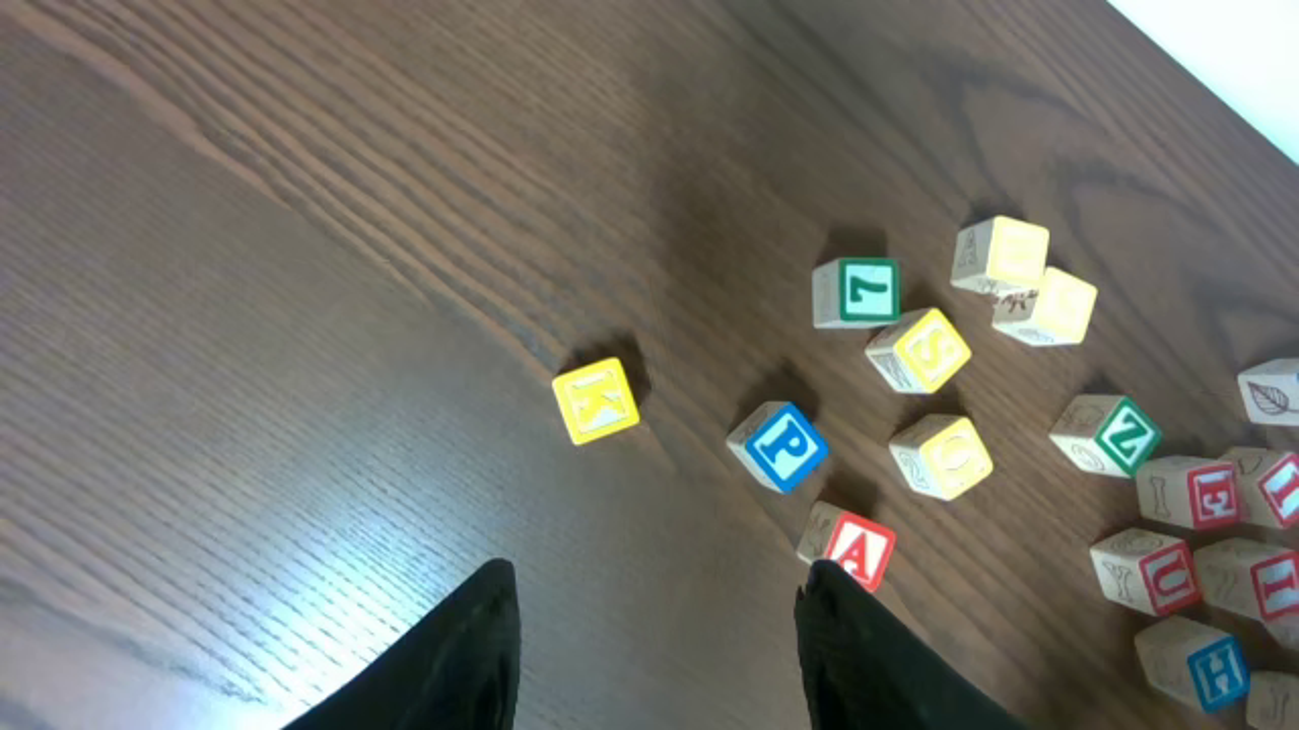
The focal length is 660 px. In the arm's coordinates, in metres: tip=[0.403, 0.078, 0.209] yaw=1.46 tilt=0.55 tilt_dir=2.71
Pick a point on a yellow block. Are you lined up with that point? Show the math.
Yellow block: pixel (593, 392)
Spot straight below the gripper: (563, 464)
Offset right in the image: about 0.010 m
Offset up in the image: about 0.033 m
Image right, in the arm's axes = (cos(yaw), sin(yaw)) = (cos(1.46), sin(1.46)) = (0.111, 0.994)
Image up, in the arm's axes = (-sin(yaw), cos(yaw)) = (-0.994, 0.111)
Move = offset right * image right + offset up * image up = 0.010 * (0.111, 0.994) + 0.033 * (-0.994, 0.111) = (-0.032, 0.014) m
New position = tip + move = (0.403, 0.078) + (-0.032, 0.014) = (0.371, 0.092) m
Length of the move = sqrt((-0.032)^2 + 0.014^2) = 0.035 m
Lined up (within 0.02 m)? 0.035 >= 0.02, so no
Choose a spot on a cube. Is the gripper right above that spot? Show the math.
Cube: pixel (778, 447)
Spot straight below the gripper: (563, 464)
Offset right in the image: about 0.093 m
Offset up in the image: about 0.009 m
Image right, in the arm's axes = (cos(yaw), sin(yaw)) = (cos(1.46), sin(1.46)) = (0.111, 0.994)
Image up, in the arm's axes = (-sin(yaw), cos(yaw)) = (-0.994, 0.111)
Move = offset right * image right + offset up * image up = 0.093 * (0.111, 0.994) + 0.009 * (-0.994, 0.111) = (0.001, 0.093) m
New position = tip + move = (0.403, 0.078) + (0.001, 0.093) = (0.404, 0.171) m
Length of the move = sqrt(0.001^2 + 0.093^2) = 0.093 m
Lined up (within 0.02 m)? 0.093 >= 0.02, so no
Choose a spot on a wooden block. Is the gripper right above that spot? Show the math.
Wooden block: pixel (1107, 434)
Spot straight below the gripper: (563, 464)
Offset right in the image: about 0.261 m
Offset up in the image: about 0.014 m
Image right, in the arm's axes = (cos(yaw), sin(yaw)) = (cos(1.46), sin(1.46)) = (0.111, 0.994)
Image up, in the arm's axes = (-sin(yaw), cos(yaw)) = (-0.994, 0.111)
Move = offset right * image right + offset up * image up = 0.261 * (0.111, 0.994) + 0.014 * (-0.994, 0.111) = (0.015, 0.261) m
New position = tip + move = (0.403, 0.078) + (0.015, 0.261) = (0.418, 0.339) m
Length of the move = sqrt(0.015^2 + 0.261^2) = 0.261 m
Lined up (within 0.02 m)? 0.261 >= 0.02, so no
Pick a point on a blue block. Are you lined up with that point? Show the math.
Blue block: pixel (1220, 672)
Spot straight below the gripper: (563, 464)
Offset right in the image: about 0.324 m
Offset up in the image: about -0.104 m
Image right, in the arm's axes = (cos(yaw), sin(yaw)) = (cos(1.46), sin(1.46)) = (0.111, 0.994)
Image up, in the arm's axes = (-sin(yaw), cos(yaw)) = (-0.994, 0.111)
Move = offset right * image right + offset up * image up = 0.324 * (0.111, 0.994) + (-0.104) * (-0.994, 0.111) = (0.139, 0.311) m
New position = tip + move = (0.403, 0.078) + (0.139, 0.311) = (0.542, 0.389) m
Length of the move = sqrt(0.139^2 + 0.311^2) = 0.341 m
Lined up (within 0.02 m)? 0.341 >= 0.02, so no
